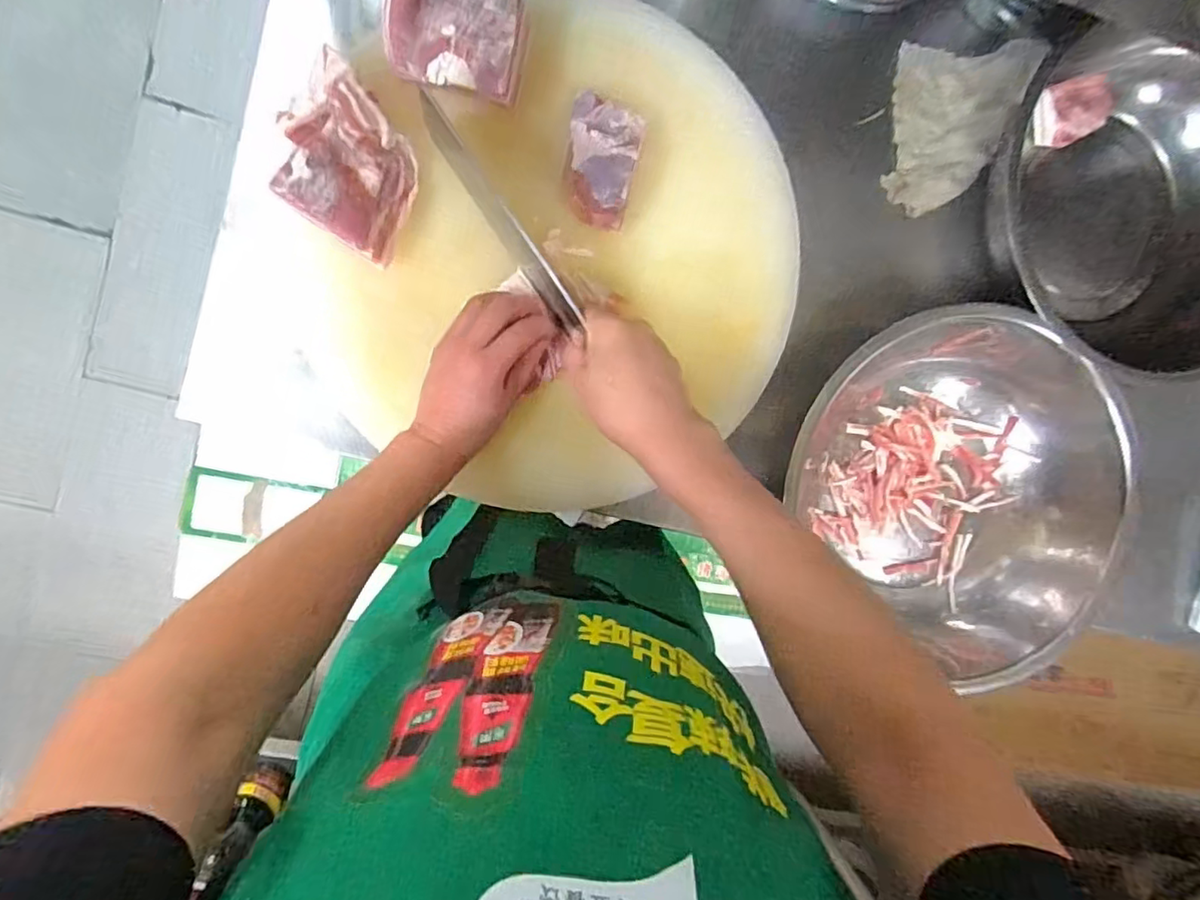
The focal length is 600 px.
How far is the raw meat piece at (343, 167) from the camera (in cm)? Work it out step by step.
Edges: (276, 116), (411, 204)
Real size ≈ 12.7 cm
Apparent size = √((411 - 276)² + (204 - 116)²) = 161 px
Depth = focal length · real size / apparent size = 600 · 12.7 / 161 = 47.3 cm
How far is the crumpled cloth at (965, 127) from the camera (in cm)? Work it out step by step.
Edges: (1013, 39), (920, 216)
Real size ≈ 21.1 cm
Apparent size = √((1013 - 920)² + (216 - 39)²) = 200 px
Depth = focal length · real size / apparent size = 600 · 21.1 / 200 = 63.3 cm
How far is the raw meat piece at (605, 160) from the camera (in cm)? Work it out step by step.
Edges: (612, 100), (586, 224)
Real size ≈ 10.9 cm
Apparent size = √((612 - 586)² + (224 - 100)²) = 127 px
Depth = focal length · real size / apparent size = 600 · 10.9 / 127 = 51.5 cm
